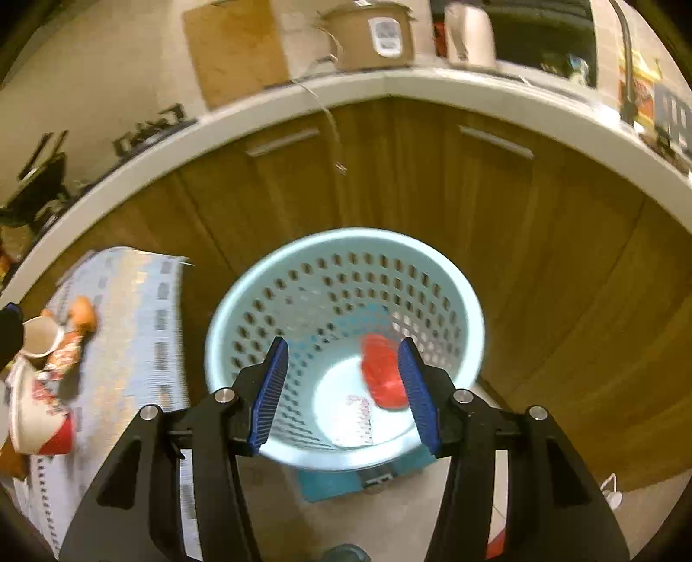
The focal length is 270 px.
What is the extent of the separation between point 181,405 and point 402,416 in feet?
1.10

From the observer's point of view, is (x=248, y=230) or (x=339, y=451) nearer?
(x=339, y=451)

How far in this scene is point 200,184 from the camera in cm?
41.2

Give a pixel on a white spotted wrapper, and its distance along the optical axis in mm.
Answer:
[353,419], 385 mm

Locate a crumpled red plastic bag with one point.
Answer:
(383, 376)

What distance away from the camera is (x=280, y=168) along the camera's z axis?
47.8 centimetres

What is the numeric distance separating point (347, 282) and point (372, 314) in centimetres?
7.1

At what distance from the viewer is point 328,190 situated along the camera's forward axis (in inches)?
22.24

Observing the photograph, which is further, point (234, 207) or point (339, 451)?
point (234, 207)

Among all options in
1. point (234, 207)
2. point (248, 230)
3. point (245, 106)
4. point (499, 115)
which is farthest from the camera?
point (248, 230)

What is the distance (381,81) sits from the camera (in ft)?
1.42

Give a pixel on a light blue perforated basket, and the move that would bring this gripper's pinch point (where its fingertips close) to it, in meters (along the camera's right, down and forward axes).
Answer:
(469, 303), offset (0.115, -0.017, 0.099)

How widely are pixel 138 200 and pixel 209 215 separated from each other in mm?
152

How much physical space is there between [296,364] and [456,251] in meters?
0.42

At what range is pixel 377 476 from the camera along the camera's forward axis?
33.4 centimetres

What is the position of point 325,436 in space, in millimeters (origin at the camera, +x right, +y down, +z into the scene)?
(-31, 239, 362)

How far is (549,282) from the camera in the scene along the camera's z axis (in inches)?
14.08

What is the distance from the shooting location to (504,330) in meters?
0.52

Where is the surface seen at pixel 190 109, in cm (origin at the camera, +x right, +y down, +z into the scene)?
(-55.6, -62.0, 68.7)

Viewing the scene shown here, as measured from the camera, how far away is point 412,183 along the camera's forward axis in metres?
0.59
